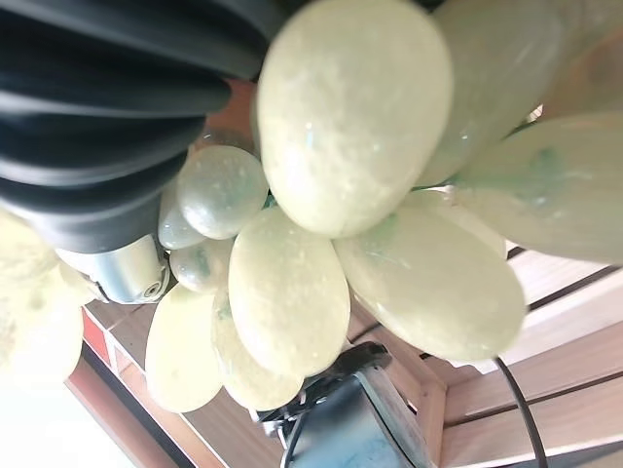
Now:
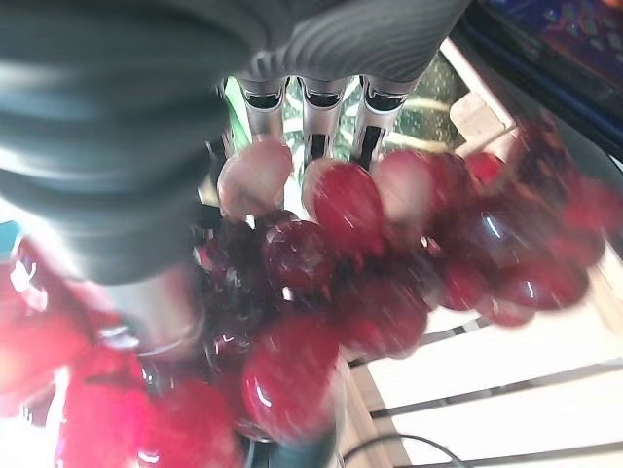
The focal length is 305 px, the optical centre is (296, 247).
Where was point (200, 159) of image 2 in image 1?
on the gripper
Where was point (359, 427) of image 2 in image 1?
[358, 322]
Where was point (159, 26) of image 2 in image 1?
on the gripper
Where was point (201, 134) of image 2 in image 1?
on the gripper
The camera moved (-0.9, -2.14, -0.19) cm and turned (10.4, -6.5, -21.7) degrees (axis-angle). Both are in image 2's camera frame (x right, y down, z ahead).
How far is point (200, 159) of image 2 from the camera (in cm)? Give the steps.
Match in image 1: it moves with the camera, so can't triangulate
Depth by eye ≈ 5.7 cm
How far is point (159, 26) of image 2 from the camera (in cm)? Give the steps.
Match in image 1: it moves with the camera, so can't triangulate
Depth by eye ≈ 3.7 cm
